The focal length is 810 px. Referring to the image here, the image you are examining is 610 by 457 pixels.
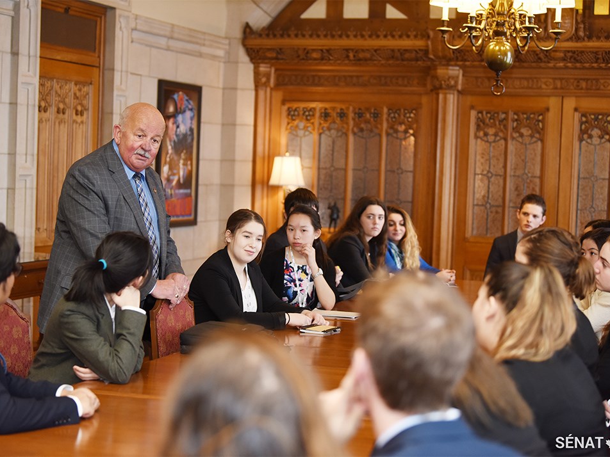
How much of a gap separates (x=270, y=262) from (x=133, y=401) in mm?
2142

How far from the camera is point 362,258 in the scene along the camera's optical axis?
17.6 ft

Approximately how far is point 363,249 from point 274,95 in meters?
2.76

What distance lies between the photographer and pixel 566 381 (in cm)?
204

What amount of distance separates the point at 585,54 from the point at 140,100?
380cm

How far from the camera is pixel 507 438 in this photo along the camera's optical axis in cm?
160

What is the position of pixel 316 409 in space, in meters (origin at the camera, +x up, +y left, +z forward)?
(-0.23, -0.01, 1.01)

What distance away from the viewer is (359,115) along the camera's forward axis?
24.8ft

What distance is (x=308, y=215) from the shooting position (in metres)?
4.40

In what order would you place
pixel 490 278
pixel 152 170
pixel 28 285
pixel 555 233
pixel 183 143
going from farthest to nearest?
pixel 183 143, pixel 28 285, pixel 152 170, pixel 555 233, pixel 490 278

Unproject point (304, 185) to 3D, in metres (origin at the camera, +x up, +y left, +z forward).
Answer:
(0.40, 0.00, 7.63)

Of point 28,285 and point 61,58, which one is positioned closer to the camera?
point 28,285

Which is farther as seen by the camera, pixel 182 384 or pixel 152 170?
pixel 152 170

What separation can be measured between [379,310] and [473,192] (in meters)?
6.35

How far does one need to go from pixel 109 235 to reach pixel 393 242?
11.1 ft

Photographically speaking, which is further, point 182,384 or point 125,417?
point 125,417

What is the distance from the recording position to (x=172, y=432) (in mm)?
1015

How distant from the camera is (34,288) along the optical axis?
15.8ft

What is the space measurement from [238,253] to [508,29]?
7.09ft

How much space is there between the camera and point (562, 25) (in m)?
6.96

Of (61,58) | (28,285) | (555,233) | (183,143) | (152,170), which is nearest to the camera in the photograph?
(555,233)

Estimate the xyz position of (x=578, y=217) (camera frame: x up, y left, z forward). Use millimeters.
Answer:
(95, -2453, 7229)

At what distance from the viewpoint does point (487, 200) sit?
7.40m
